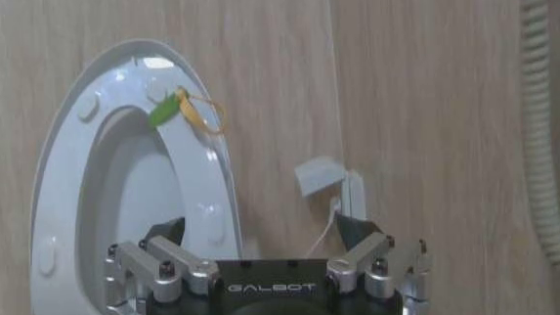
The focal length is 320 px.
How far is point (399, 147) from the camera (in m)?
0.561
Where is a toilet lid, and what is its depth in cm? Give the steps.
Position in the image: (115, 177)
Endpoints: (33, 199), (235, 199)
Span in the image = 235 − 33 = 202 px
Actual span ≈ 36.7 cm
Depth = focal length × actual span ÷ span in the image = 320 × 36.7 ÷ 202 = 58.1 cm
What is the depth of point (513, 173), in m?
0.321
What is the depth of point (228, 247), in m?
0.532
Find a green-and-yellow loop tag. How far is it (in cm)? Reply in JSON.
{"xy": [176, 104], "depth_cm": 56.4}
